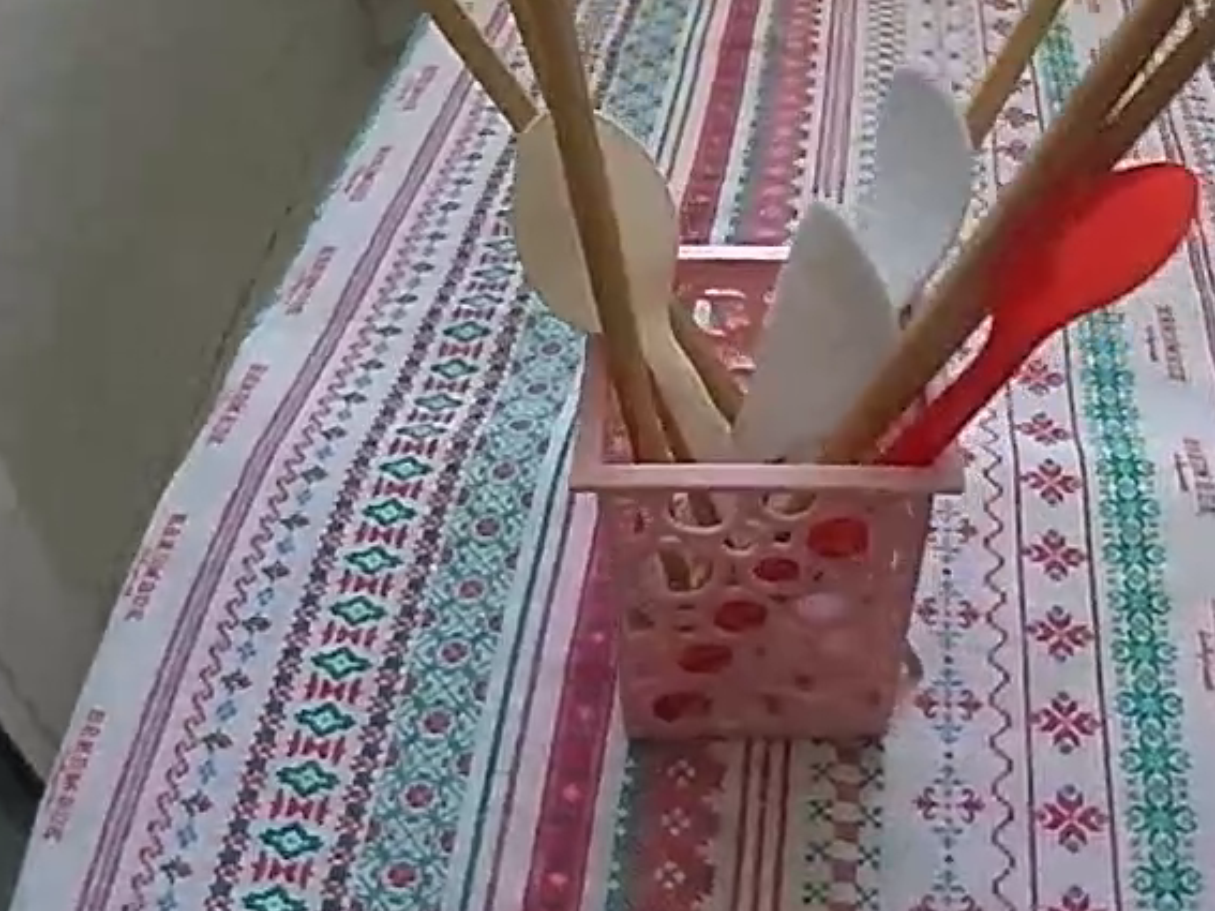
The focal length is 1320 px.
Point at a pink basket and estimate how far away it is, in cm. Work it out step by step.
Pixel: (751, 581)
Endpoints: (598, 536), (908, 622)
Size in the image = √((908 − 598)² + (622 − 536)²) = 322 px
True size ≈ 7.3 cm
Distance from the camera = focal length × true size ÷ size in the image = 1320 × 7.3 ÷ 322 = 29.9 cm
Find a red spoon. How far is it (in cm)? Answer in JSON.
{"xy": [1098, 251], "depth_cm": 22.7}
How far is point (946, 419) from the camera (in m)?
0.253
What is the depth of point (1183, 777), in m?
0.331
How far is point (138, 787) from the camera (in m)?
0.324
